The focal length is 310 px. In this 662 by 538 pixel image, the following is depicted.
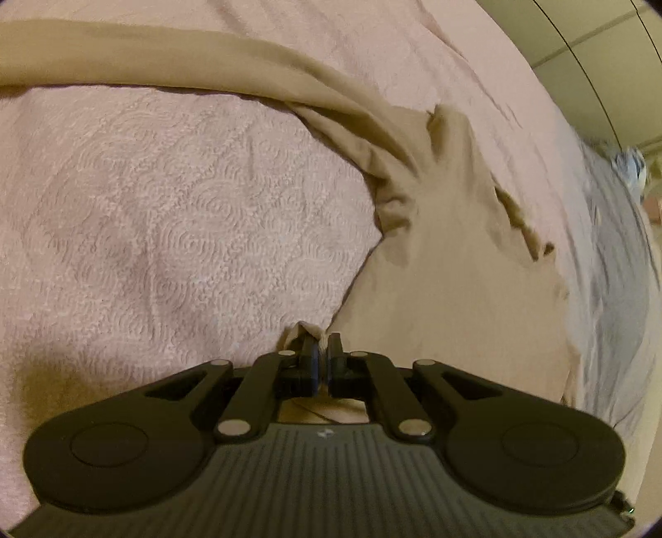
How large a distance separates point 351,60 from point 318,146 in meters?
0.13

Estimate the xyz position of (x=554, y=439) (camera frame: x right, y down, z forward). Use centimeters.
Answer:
(5.0, 3.8, 4.5)

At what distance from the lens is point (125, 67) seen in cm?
13.7

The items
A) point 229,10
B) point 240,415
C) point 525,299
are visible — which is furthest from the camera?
point 525,299

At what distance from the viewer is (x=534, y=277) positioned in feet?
1.17

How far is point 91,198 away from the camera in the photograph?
124 mm

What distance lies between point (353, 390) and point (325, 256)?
106mm

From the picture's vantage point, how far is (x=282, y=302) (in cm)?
17.2

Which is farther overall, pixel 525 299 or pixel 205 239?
pixel 525 299

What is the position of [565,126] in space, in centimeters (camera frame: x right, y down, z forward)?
(81.4, -47.4, 73.3)

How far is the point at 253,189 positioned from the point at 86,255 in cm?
10.4

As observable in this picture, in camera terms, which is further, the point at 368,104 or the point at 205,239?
the point at 368,104

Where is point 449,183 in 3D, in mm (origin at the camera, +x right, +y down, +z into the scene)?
(121, -80, 277)

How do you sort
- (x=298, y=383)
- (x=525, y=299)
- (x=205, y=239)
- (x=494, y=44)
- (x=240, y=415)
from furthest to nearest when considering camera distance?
(x=494, y=44)
(x=525, y=299)
(x=205, y=239)
(x=298, y=383)
(x=240, y=415)

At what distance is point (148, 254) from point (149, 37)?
16.1 centimetres

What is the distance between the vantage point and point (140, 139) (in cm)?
14.4

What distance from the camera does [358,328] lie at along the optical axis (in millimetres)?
192

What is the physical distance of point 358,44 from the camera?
0.27 metres

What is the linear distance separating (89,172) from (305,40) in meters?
0.22

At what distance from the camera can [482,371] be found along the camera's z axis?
0.25 m

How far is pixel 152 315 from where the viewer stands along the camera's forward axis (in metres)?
0.13

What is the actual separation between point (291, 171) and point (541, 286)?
1.270 ft

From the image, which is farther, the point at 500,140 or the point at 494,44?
the point at 494,44
